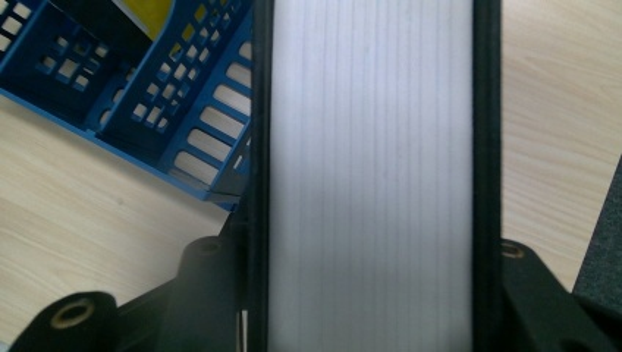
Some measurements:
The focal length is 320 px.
### Would you say the spot at (195, 162) sits under 59 cm away from the camera?
Yes

### Would you say the spot at (527, 62) sits under 46 cm away from the camera?
Yes

### Would you say the spot at (87, 24) sits under 32 cm away from the camera?
Yes

### Would you say the spot at (40, 18) sits under 12 cm away from the camera?
No

### Would you say the spot at (194, 231) sits under 60 cm away from the camera?
Yes

